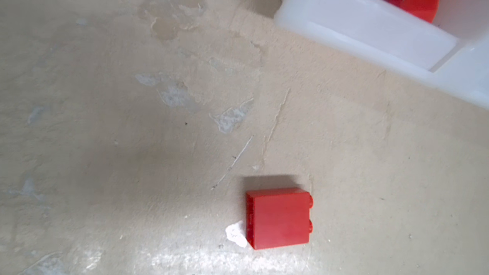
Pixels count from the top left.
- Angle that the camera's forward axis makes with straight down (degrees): 18
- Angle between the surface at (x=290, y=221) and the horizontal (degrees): 1
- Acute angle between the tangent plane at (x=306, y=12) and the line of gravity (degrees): 43
